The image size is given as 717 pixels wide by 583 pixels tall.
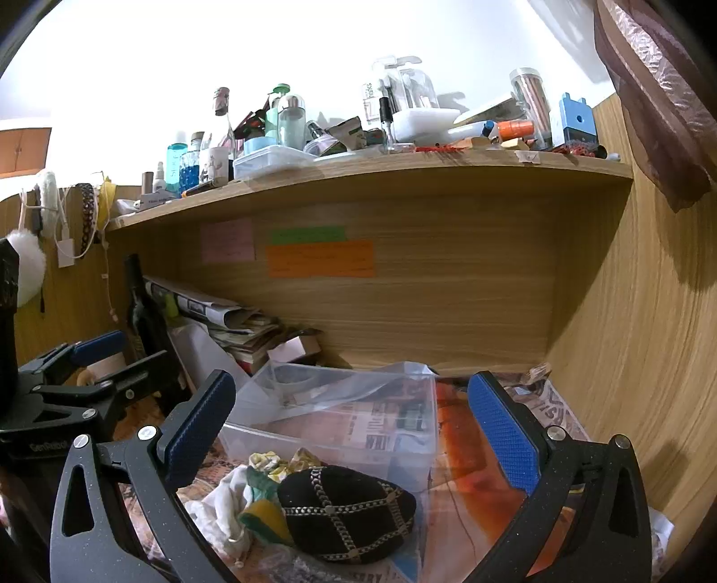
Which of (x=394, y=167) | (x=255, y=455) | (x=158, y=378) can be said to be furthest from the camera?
(x=255, y=455)

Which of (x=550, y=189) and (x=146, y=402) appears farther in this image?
(x=146, y=402)

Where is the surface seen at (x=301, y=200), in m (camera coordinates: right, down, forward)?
(-0.073, -0.138, 0.376)

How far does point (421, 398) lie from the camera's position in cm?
41.8

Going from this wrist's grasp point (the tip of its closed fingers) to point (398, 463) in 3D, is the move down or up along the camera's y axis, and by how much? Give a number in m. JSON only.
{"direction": "down", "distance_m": 0.130}

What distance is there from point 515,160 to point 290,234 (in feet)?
1.290

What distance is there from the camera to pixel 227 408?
0.094 metres

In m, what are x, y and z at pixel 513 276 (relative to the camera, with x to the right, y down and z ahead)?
(0.265, -0.034, 0.397)

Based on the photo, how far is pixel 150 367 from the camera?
0.363 feet

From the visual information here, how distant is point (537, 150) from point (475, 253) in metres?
0.239

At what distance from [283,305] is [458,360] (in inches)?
13.52

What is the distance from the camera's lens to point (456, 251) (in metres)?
0.417

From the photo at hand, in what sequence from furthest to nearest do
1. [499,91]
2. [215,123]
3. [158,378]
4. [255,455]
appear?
[499,91] → [215,123] → [255,455] → [158,378]

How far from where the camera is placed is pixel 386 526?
162 millimetres

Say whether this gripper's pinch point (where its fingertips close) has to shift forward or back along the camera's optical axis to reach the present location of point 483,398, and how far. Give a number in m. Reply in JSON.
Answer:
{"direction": "back", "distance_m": 0.037}

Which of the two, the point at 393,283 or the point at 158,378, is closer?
the point at 158,378

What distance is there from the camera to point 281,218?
0.481m

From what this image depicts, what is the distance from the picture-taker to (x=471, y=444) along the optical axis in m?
0.309

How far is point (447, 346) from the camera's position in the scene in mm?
459

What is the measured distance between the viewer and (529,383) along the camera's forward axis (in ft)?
1.292

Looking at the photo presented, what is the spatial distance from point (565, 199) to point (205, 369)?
25.21 inches

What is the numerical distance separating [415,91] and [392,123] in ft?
0.670

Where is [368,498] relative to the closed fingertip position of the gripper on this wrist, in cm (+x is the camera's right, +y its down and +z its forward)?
(1.0, 11.1, 3.4)

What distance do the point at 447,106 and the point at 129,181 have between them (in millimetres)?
761

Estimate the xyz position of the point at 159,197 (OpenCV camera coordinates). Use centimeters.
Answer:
(-31.4, -16.2, 34.9)

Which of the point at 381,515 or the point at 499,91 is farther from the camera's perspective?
the point at 499,91

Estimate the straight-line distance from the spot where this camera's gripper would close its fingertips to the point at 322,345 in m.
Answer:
0.403
